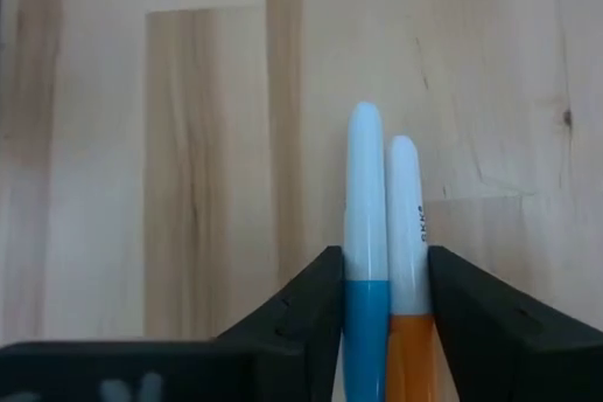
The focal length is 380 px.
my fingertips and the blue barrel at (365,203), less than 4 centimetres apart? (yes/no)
Yes
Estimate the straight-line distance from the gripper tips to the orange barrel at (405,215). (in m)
0.015
